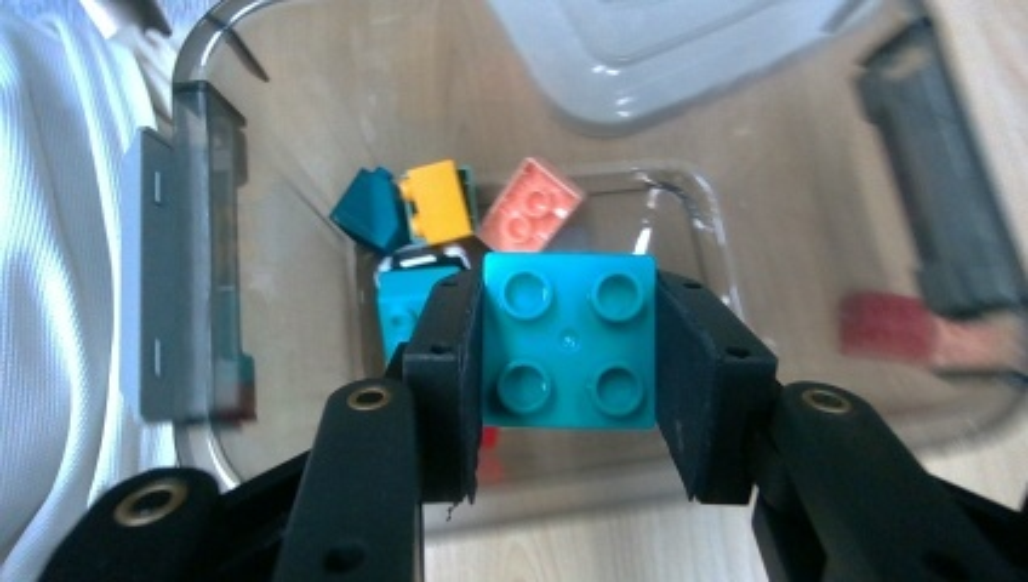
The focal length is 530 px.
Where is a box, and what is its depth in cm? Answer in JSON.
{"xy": [192, 243], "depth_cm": 15.2}
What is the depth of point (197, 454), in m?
0.13
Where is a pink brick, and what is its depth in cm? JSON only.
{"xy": [529, 217], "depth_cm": 25.7}
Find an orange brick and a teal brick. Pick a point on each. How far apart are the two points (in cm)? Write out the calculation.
Orange brick: at (437, 202), depth ~ 21.7 cm
Teal brick: at (570, 338), depth ~ 10.5 cm
Gap across the image ~ 6.2 cm
Depth gap = 21.7 - 10.5 = 11.2 cm
Distance = sqrt(gap across the image**2 + depth gap**2) = sqrt(6.2**2 + 11.2**2) = 12.8 cm
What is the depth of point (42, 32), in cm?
29.4
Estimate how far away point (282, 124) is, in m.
0.28
